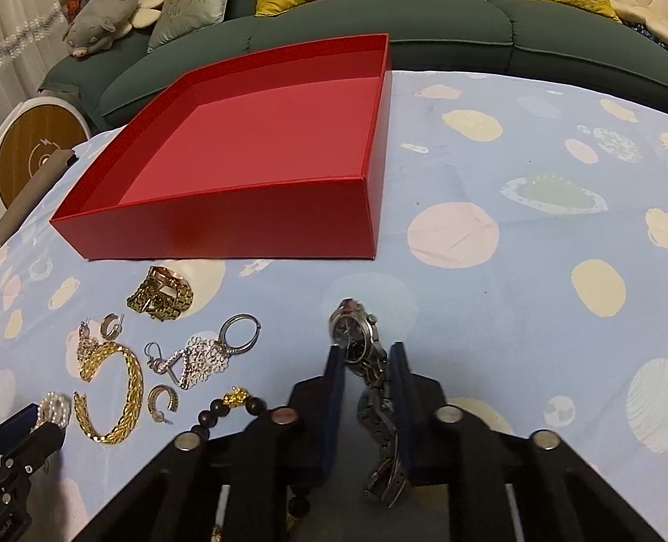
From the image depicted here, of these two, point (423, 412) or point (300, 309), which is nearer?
point (423, 412)

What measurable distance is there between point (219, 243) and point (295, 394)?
0.324ft

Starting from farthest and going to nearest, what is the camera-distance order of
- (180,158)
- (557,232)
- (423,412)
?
(180,158) > (557,232) > (423,412)

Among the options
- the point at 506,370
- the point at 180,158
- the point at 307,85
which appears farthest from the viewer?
the point at 307,85

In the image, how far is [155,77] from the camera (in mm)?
804

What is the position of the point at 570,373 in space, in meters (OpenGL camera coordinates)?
(0.097, -0.043, -0.102)

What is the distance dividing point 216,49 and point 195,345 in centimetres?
95.7

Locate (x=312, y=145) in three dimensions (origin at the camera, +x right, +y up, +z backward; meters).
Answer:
(-0.017, 0.093, -0.226)

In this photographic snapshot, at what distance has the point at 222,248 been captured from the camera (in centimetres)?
16.6

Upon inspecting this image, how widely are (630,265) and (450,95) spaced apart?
208 mm

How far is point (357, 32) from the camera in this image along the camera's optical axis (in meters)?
0.64

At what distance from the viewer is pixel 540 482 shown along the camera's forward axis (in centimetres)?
4.9

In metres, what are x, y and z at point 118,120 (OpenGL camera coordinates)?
(-0.841, 0.565, -0.929)

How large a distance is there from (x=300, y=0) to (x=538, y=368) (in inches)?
47.99

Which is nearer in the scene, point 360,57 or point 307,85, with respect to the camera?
point 360,57

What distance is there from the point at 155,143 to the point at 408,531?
367 millimetres

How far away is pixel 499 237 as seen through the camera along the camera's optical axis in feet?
0.49

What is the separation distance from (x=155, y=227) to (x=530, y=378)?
197 mm

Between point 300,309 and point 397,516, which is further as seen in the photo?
point 300,309

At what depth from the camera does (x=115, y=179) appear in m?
0.24

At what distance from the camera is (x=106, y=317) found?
0.17 metres

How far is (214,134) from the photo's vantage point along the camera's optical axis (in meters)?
0.28

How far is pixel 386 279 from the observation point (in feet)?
0.49
